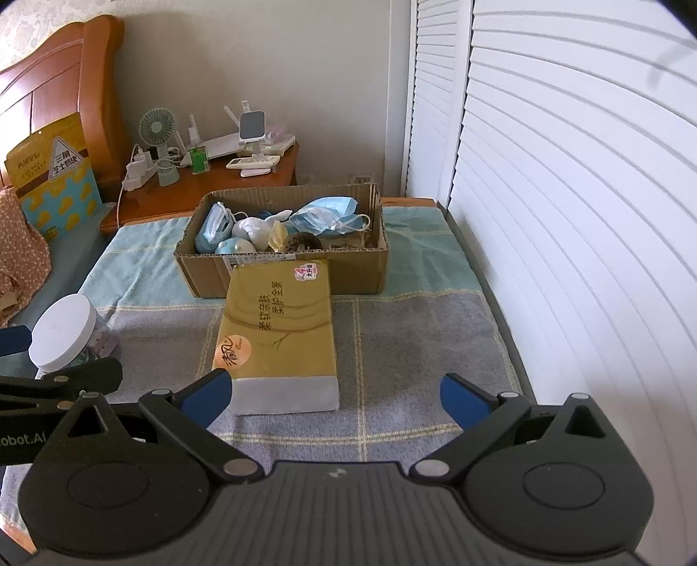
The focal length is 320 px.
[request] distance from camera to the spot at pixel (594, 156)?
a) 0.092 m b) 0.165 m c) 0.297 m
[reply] b
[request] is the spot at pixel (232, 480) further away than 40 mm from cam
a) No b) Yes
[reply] b
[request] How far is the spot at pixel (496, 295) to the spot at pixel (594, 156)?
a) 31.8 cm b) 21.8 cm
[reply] b
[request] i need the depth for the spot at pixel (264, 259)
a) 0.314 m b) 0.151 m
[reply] a
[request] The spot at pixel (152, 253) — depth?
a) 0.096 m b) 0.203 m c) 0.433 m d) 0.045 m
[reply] c
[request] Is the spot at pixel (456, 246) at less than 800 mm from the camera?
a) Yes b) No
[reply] a
